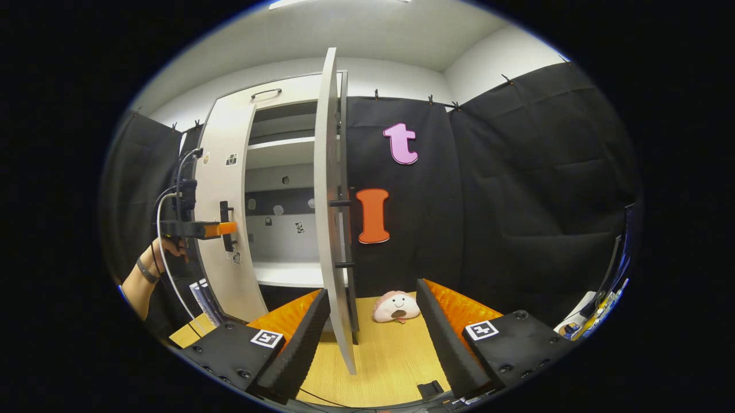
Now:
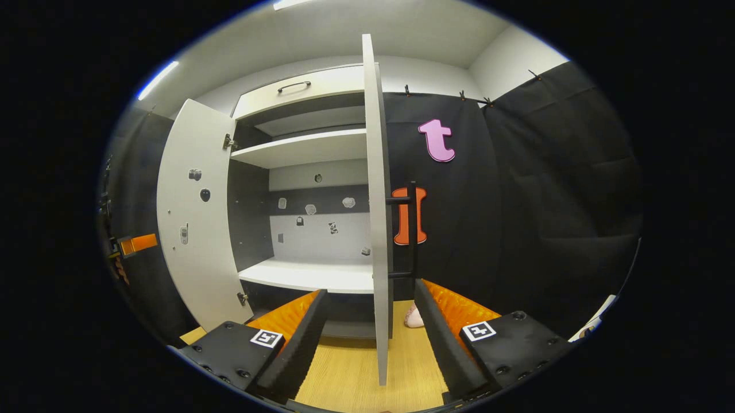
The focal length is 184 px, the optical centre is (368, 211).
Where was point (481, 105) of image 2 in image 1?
[448, 109]
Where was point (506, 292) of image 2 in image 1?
[472, 288]
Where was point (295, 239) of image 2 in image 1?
[264, 239]
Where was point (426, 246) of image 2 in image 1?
[389, 244]
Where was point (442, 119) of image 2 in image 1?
[407, 123]
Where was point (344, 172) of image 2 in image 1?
[309, 174]
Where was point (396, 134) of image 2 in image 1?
[361, 138]
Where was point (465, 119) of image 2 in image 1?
[431, 123]
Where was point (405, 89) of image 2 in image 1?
[375, 93]
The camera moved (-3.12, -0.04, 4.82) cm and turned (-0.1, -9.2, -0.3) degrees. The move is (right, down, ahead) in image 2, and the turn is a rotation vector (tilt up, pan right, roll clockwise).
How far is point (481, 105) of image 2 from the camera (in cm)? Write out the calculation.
Same point in image 1: (448, 109)
Lens distortion: too large to triangulate
Estimated depth ≈ 86.3 cm
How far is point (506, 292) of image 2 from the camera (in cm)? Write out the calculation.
Same point in image 1: (472, 288)
Lens distortion: too large to triangulate
Estimated depth ≈ 71.6 cm
